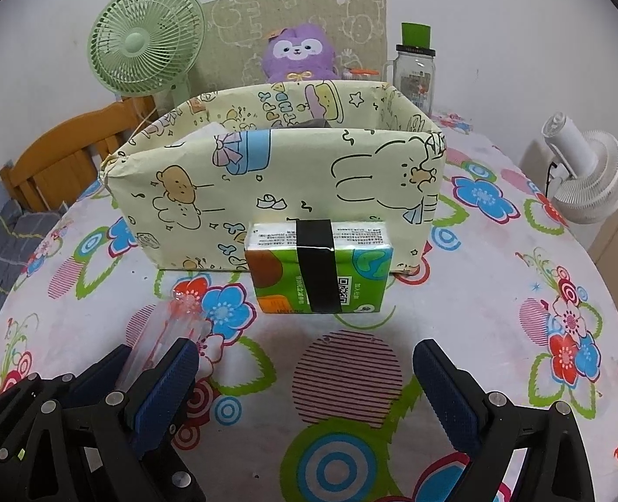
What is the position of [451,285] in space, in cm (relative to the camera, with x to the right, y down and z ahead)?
(9.7, 2.2, 16.4)

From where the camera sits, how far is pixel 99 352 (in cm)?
13.9

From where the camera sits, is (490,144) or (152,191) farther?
(490,144)

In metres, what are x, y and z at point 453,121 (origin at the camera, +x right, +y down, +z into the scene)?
(0.284, -0.259, 0.432)

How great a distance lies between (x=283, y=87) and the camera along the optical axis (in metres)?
0.22

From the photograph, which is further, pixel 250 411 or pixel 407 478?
pixel 250 411

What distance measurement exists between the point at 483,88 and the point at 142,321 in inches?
30.05

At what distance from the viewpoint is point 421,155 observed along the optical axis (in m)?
0.11

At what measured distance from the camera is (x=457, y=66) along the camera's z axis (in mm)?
441

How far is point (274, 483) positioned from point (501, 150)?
82.1cm

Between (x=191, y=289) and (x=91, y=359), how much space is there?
9.8cm

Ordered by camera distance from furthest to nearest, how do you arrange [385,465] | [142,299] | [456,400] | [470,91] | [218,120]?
[470,91] > [218,120] > [142,299] > [385,465] > [456,400]

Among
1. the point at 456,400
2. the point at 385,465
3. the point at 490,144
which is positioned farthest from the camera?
the point at 490,144

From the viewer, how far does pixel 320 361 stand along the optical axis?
13.6 cm

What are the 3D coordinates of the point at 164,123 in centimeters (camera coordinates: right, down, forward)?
(-11.7, -10.6, 18.0)

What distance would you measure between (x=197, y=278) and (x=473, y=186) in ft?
0.94

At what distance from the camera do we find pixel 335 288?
13.9cm

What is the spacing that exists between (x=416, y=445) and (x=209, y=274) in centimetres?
17.1

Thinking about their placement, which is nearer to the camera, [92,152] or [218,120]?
[218,120]

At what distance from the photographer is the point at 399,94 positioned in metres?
0.17

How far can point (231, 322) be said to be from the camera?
15.7cm

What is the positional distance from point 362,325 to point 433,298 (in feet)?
0.17

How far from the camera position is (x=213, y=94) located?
0.725 feet
